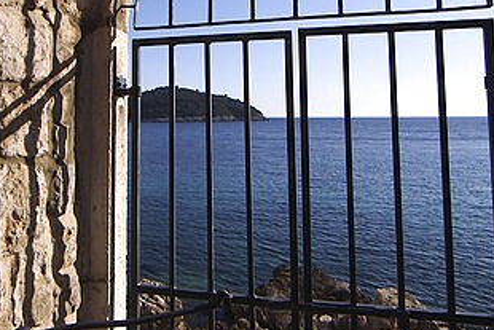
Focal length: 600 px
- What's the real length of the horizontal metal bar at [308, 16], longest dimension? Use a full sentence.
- The longest side of the horizontal metal bar at [308, 16] is approximately 1.52 m.
